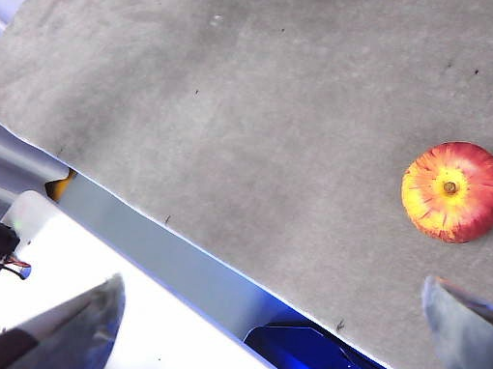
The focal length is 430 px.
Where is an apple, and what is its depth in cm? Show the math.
Pixel: (455, 189)
Edge pixels: (418, 228), (491, 155)
Size in pixels = √((491 - 418)² + (228 - 155)²) = 103 px
True size ≈ 6.8 cm
Distance from the camera = focal length · true size / size in pixels = 430 · 6.8 / 103 = 28.4 cm
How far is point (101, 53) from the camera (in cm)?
62.6
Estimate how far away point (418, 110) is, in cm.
39.3
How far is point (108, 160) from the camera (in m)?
0.542
